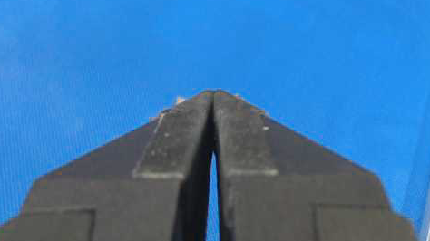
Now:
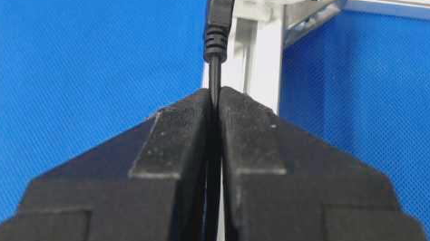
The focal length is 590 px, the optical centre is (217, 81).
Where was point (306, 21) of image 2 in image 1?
out of view
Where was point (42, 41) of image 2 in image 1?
[315, 69]
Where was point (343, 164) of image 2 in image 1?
on the gripper
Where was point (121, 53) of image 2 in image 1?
[376, 101]
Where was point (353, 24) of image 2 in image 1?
out of view
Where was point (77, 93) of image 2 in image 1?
[339, 117]
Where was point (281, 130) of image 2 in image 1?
on the gripper
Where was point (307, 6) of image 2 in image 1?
out of view
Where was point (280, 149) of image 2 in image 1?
on the gripper
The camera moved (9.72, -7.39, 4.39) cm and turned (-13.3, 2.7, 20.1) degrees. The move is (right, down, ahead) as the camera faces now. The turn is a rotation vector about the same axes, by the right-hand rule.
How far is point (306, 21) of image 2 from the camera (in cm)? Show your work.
Match in image 1: out of view, so can't triangulate
Depth ≈ 24.6 cm
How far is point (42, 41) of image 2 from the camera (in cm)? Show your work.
Match in image 1: (315, 69)
Lens distortion: small
Corrected for the turn = (315, 69) rotated by (13.3, -2.7, -20.1) degrees = (255, -98)
Parallax in x = 255 - 42 = 213 px
Pixels from centre = 255 - 217 = 38 px
Depth = (focal length * move right - pixels from centre * move ahead) / parallax = (590 * 9.72 - 38 * 4.39) / 213 = (5734.8 - 166.82) / 213 = 5567.98 / 213 = 26.1 cm
